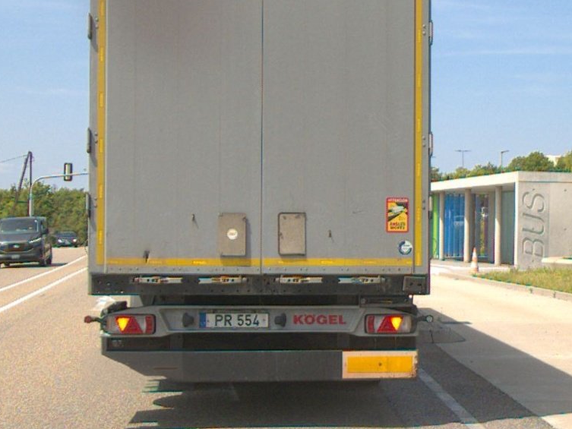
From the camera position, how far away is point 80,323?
19.4 meters

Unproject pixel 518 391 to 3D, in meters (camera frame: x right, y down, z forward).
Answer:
(2.16, 1.57, 11.25)

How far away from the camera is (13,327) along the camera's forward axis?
61.7 feet

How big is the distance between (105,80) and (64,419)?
2652 millimetres

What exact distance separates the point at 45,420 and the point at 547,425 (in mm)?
3914

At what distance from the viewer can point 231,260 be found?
29.3 ft

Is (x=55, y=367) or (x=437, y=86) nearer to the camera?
(x=437, y=86)

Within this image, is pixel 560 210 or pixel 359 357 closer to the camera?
pixel 359 357

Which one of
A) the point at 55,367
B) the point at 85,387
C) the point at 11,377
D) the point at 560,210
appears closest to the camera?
the point at 85,387

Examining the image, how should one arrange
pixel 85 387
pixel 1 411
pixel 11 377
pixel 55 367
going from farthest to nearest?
pixel 55 367, pixel 11 377, pixel 85 387, pixel 1 411

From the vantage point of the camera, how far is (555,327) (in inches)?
724

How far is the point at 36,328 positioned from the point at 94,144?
33.5 ft

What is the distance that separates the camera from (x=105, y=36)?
8.99m

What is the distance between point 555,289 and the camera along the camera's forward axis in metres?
27.0

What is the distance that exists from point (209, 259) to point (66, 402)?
2691 millimetres

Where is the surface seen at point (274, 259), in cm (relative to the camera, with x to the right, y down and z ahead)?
(-8, 31, 893)

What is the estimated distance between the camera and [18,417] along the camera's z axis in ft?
32.3

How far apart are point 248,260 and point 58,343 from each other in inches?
303

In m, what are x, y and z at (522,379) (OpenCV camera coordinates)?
(2.37, 1.57, 12.16)

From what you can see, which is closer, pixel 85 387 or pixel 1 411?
pixel 1 411

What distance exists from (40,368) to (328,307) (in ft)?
12.3

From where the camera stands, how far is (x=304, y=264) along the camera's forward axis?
894cm

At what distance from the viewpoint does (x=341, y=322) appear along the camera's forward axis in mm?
9178
